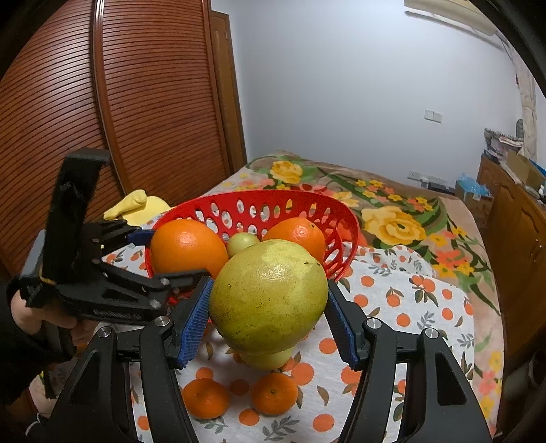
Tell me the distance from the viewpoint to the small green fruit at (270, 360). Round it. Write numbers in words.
six inches
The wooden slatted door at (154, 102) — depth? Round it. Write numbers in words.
thirty inches
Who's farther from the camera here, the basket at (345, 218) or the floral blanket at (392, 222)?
the floral blanket
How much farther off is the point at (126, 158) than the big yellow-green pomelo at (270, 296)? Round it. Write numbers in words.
twenty-five inches
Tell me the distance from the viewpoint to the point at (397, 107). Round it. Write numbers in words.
fifty-three inches
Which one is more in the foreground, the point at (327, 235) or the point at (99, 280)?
the point at (99, 280)
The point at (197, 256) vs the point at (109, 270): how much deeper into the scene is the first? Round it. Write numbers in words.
two inches
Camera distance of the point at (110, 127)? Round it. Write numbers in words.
twenty-four inches
